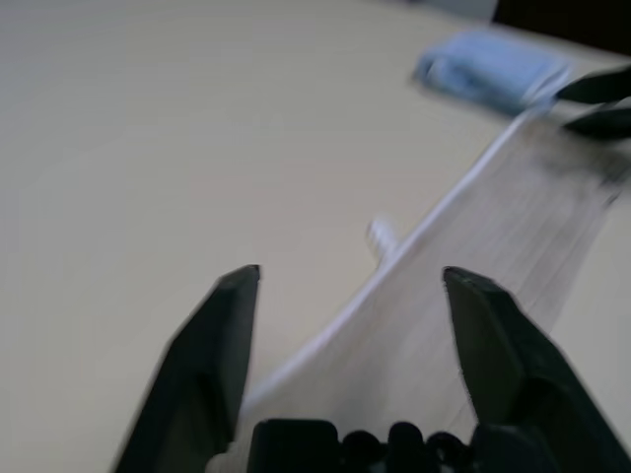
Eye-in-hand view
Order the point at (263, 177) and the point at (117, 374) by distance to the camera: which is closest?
The point at (117, 374)
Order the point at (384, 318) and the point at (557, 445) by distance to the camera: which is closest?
The point at (557, 445)
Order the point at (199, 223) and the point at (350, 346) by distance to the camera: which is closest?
The point at (350, 346)
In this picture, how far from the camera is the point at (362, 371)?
21.5 cm
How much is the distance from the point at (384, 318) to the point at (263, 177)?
17.0 cm
